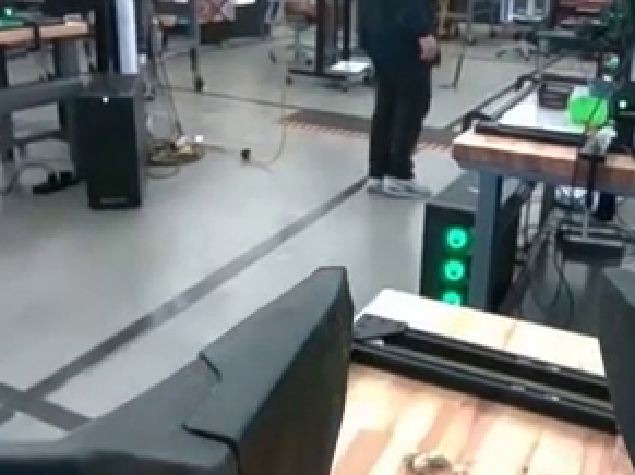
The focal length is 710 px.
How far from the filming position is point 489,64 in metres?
5.660

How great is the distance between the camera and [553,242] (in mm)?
2786

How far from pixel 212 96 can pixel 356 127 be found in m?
1.482

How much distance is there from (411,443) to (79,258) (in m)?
2.800

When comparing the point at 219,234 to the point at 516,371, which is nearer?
the point at 516,371

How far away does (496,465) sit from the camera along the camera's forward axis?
0.677m

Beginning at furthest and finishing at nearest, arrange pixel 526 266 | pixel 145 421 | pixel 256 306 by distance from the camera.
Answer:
pixel 256 306
pixel 526 266
pixel 145 421

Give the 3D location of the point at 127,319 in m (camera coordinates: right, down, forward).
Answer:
(-0.687, 0.296, 2.772)

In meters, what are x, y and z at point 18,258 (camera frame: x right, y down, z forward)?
(-1.271, 0.080, 3.273)

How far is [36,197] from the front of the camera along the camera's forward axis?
3.995 metres

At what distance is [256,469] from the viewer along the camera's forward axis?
0.210ft

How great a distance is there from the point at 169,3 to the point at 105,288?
12.887 ft

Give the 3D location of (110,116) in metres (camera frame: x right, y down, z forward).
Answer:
(-1.028, -0.619, 3.709)

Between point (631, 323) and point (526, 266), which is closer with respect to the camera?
point (631, 323)

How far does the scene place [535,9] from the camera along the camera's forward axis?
17.055 ft

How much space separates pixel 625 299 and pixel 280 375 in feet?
0.156

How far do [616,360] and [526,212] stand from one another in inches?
109.58

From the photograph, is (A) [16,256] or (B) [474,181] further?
(A) [16,256]

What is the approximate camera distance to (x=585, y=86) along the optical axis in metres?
2.308

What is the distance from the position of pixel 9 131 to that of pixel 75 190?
0.454 meters

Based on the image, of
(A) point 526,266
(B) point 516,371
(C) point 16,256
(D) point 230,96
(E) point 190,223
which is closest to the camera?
(B) point 516,371

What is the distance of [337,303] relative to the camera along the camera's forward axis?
0.092m

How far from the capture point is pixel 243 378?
0.072 metres
